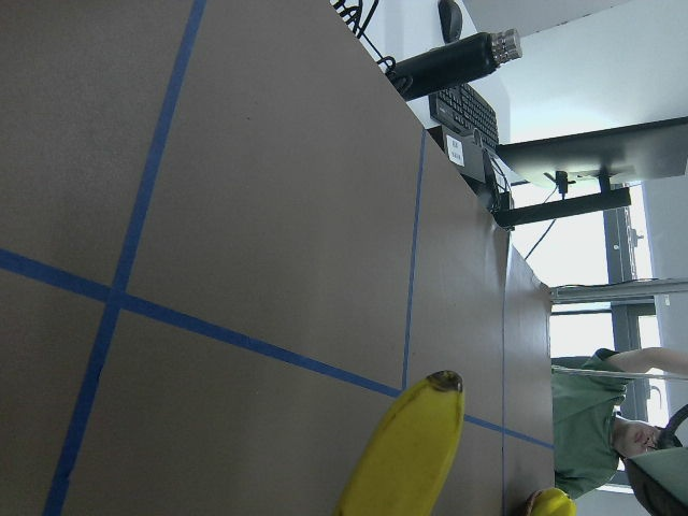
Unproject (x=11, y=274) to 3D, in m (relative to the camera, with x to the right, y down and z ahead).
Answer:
(-0.177, 0.008, 0.265)

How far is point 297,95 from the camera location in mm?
494

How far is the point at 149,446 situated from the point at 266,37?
36.0 cm

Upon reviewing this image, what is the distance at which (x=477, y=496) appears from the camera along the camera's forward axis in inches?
30.82

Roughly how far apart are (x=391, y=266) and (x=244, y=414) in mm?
291

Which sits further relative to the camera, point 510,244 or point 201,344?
point 510,244

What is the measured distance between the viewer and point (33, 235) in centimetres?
27.7

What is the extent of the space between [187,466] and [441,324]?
1.523ft

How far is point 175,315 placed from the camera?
35.0 centimetres

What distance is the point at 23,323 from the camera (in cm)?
26.8

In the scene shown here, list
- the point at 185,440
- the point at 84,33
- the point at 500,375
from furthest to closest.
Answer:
the point at 500,375, the point at 185,440, the point at 84,33

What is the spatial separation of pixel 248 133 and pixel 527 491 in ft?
3.068

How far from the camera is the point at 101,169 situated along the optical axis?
31.5cm

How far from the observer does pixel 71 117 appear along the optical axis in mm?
302

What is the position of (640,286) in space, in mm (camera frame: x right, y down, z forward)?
(736, 65, 1237)

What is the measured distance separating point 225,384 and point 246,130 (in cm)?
21.2

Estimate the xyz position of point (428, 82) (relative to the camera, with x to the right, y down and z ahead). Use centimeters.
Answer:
(14.7, -31.1, 87.2)

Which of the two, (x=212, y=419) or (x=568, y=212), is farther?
(x=568, y=212)

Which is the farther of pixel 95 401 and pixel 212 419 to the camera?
pixel 212 419

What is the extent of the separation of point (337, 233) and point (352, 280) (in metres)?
0.054

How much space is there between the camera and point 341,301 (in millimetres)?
523

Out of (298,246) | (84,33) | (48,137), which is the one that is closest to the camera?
(48,137)

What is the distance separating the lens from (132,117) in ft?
1.105
